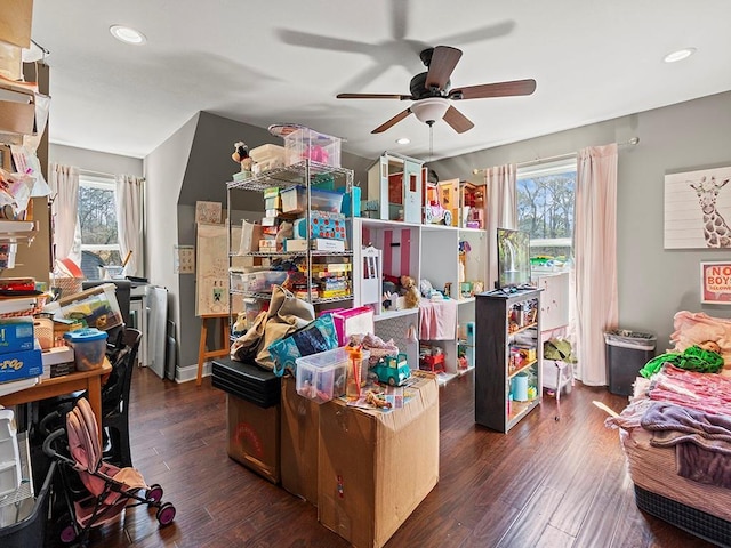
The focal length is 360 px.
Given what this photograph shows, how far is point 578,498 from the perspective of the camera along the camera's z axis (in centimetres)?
190

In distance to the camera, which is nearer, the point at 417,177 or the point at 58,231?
the point at 417,177

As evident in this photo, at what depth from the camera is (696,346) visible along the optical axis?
2.81 meters

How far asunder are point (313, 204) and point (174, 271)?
209 centimetres

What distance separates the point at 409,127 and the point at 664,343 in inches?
125

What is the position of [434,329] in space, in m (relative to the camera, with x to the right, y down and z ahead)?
(0.67, 0.54, 3.51)

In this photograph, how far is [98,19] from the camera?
2.01 metres

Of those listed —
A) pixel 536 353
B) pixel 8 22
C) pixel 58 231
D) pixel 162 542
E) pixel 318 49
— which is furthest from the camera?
pixel 58 231

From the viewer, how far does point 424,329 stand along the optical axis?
3.45 metres

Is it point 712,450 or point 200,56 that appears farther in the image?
point 200,56

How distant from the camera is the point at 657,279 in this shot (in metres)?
3.33

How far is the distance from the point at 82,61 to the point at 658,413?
13.5 feet

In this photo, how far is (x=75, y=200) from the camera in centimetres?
422

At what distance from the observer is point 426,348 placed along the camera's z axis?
12.3 feet

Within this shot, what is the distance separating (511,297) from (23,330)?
2593mm

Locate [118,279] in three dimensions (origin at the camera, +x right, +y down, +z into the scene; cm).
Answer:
(-300, 6, 439)

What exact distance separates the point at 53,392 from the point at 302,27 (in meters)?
2.28

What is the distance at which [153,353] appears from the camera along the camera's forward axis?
4.14m

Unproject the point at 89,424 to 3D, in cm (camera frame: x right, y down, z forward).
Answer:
(-122, 66, 160)

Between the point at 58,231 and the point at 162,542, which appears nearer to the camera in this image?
the point at 162,542

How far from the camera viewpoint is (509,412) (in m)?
2.77

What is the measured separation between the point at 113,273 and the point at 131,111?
2.29 m

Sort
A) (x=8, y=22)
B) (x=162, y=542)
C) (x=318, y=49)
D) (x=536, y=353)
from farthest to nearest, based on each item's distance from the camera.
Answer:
(x=536, y=353)
(x=318, y=49)
(x=162, y=542)
(x=8, y=22)
